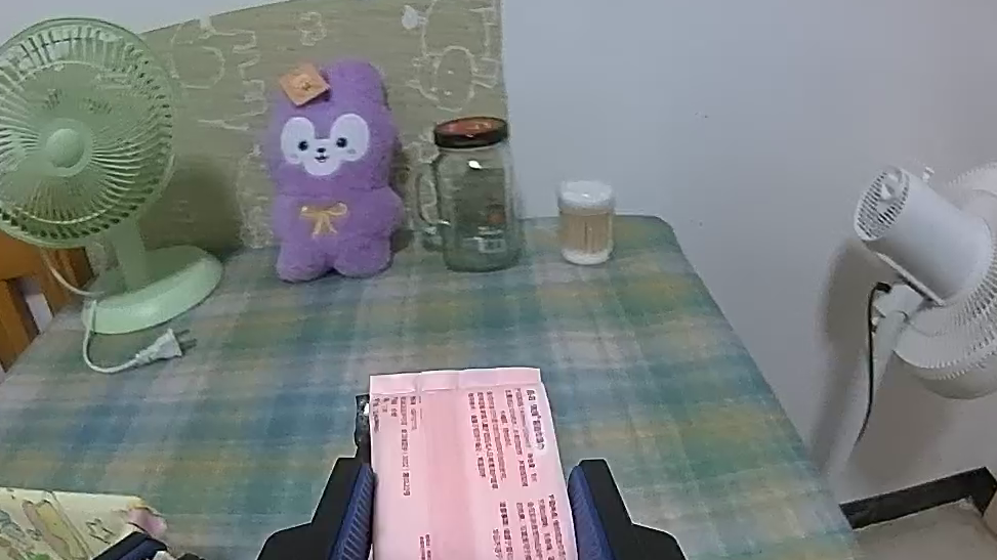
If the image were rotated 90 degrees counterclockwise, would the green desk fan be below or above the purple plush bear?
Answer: Below
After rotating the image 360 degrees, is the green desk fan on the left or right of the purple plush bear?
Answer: Left
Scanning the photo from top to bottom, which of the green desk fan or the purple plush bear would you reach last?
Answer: The purple plush bear
